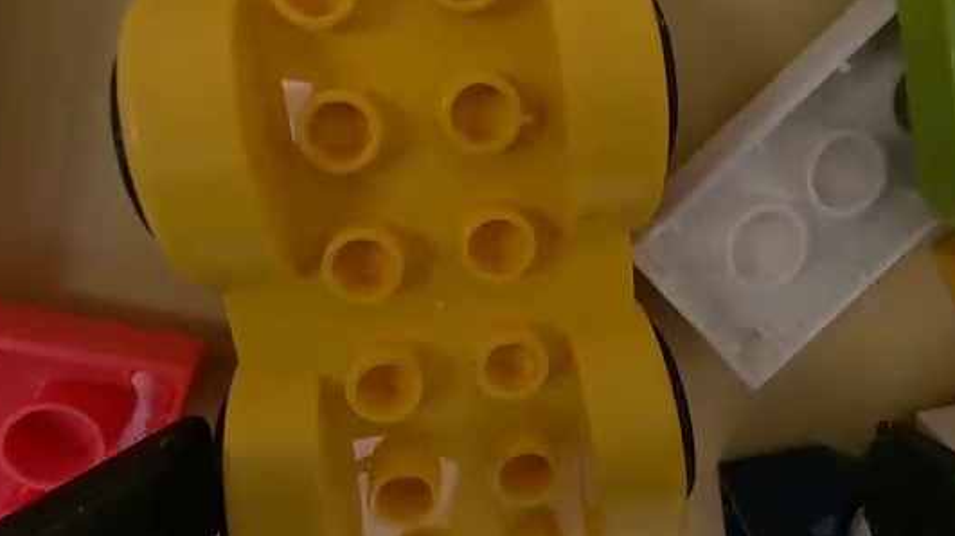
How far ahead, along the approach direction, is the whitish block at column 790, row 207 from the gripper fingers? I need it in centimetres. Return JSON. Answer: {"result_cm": 2.0}
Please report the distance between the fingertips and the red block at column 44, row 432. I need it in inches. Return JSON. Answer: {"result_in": 2.6}
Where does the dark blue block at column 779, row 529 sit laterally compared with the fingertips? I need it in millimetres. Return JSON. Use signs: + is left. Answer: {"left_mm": -39}
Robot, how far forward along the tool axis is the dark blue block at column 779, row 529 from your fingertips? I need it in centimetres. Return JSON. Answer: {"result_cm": 0.7}
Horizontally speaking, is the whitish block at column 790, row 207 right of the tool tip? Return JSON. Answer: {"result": true}
